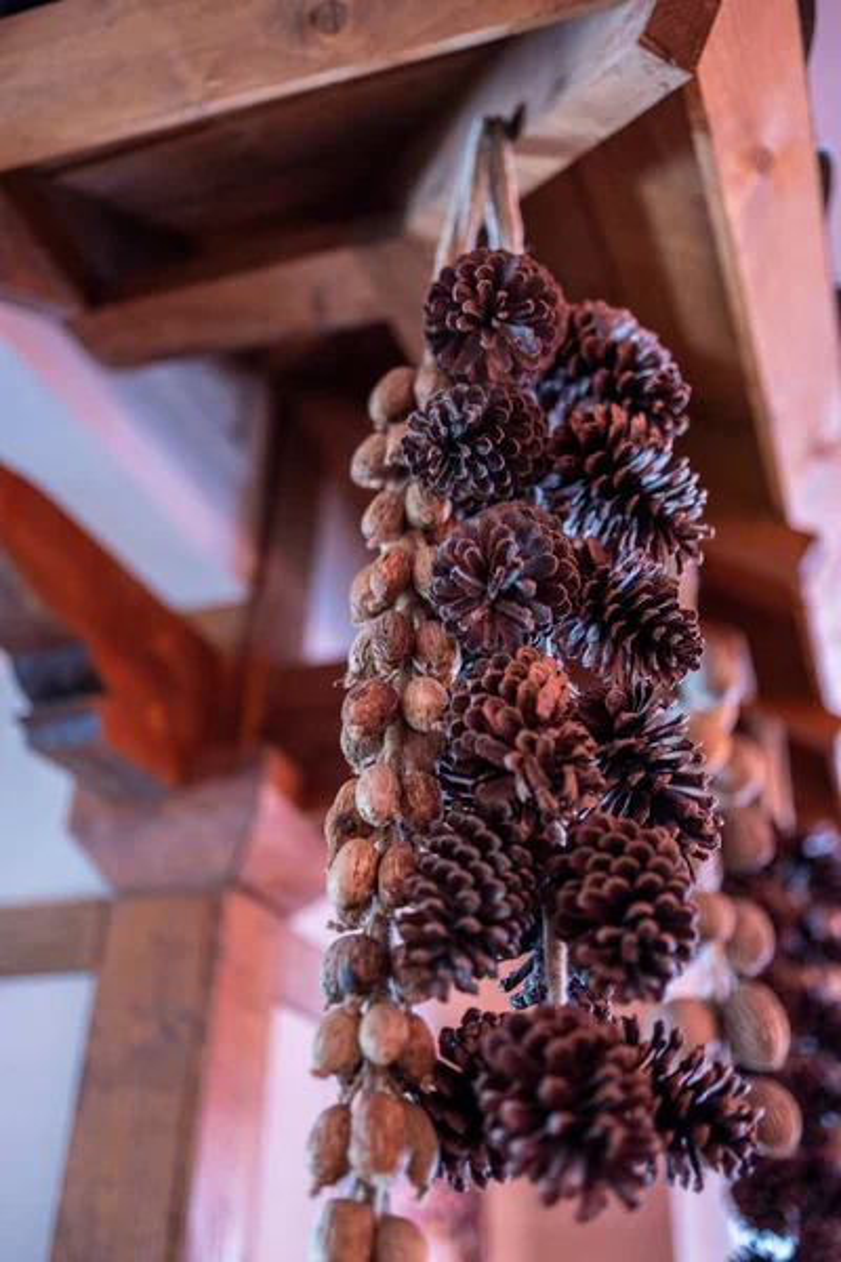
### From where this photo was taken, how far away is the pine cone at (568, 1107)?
About 54.3 centimeters from the camera.

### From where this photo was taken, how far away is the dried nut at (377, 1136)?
About 56.3 centimeters from the camera.

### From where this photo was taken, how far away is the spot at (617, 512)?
About 69.6 centimeters from the camera.

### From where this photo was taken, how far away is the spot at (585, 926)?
About 58.3 centimeters from the camera.

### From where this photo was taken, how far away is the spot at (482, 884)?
About 57.2 centimeters from the camera.

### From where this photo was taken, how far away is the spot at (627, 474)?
About 69.5 centimeters from the camera.

